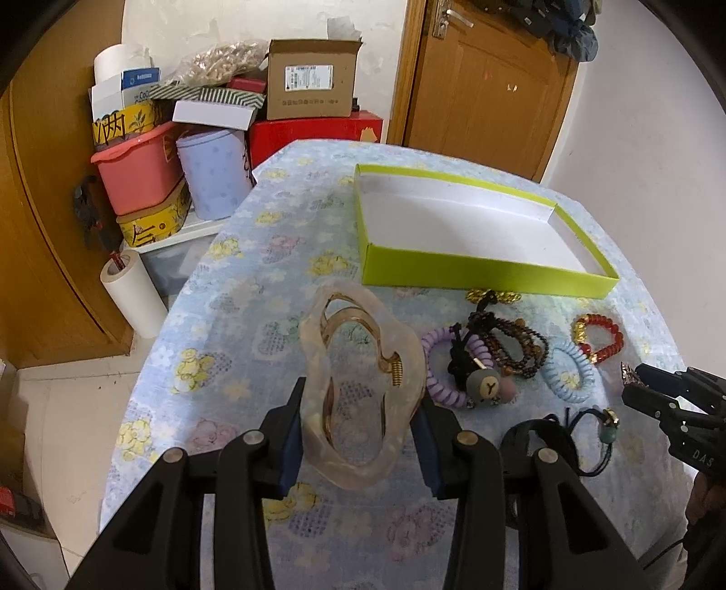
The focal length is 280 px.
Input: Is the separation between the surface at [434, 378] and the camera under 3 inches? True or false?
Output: false
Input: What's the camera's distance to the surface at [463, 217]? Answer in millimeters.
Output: The depth is 272 millimeters.
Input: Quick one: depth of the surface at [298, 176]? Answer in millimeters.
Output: 304 millimeters or so.
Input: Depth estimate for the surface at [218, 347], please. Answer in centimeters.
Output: Estimated at 14.8 centimeters.
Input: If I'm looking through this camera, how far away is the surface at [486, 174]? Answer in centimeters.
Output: I'd estimate 39.2 centimeters.
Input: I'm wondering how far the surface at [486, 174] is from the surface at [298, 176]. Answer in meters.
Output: 0.308 meters
